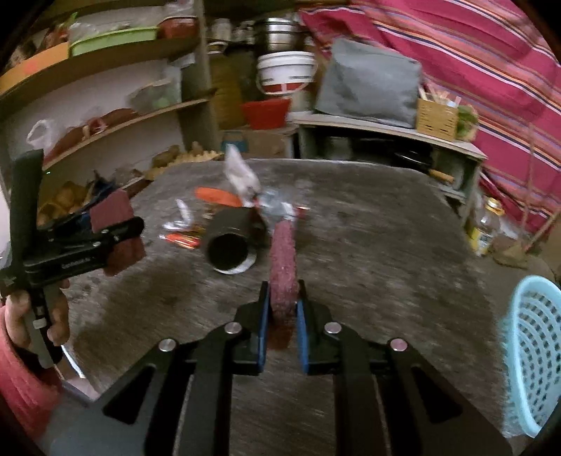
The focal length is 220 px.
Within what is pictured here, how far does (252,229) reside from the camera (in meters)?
0.248

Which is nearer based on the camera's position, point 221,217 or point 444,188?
point 221,217

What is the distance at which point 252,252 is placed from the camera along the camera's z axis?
243 millimetres

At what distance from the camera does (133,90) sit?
2.054ft

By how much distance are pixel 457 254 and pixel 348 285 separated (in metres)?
0.165

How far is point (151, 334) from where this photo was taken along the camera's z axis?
0.587 feet

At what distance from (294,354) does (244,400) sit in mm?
59

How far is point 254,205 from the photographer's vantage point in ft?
0.900

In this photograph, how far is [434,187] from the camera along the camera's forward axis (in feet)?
1.185

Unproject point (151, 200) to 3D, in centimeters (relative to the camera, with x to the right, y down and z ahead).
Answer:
(-30.4, -6.9, 43.6)

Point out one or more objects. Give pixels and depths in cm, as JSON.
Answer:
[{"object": "black cylindrical cup", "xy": [231, 246], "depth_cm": 23.9}, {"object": "mottled grey stone worktop", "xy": [368, 246], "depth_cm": 25.8}]

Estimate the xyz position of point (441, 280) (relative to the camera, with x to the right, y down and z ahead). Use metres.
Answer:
(0.184, 0.057, 0.194)

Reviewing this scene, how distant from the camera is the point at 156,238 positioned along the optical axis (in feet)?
1.046

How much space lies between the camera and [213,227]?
24.3 centimetres

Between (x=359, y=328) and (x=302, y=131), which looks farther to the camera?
(x=302, y=131)

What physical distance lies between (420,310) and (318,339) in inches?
6.36

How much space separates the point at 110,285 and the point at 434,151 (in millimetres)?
1104

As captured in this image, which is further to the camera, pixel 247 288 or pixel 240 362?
pixel 247 288
